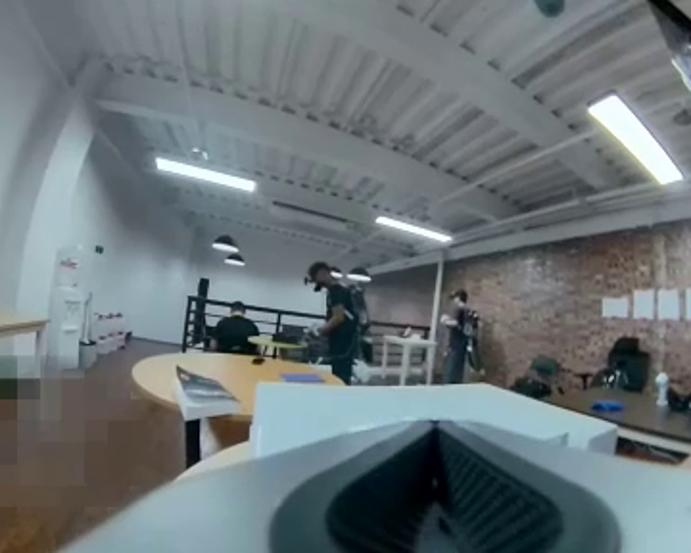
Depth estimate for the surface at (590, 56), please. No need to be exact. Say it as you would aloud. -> one hundred thirteen centimetres
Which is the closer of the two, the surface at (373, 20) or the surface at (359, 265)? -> the surface at (373, 20)
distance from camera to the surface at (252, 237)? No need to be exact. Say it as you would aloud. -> five hundred thirty-two centimetres
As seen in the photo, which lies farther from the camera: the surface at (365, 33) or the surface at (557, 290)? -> the surface at (557, 290)
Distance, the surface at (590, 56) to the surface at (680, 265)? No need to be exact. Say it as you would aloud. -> two hundred eight centimetres
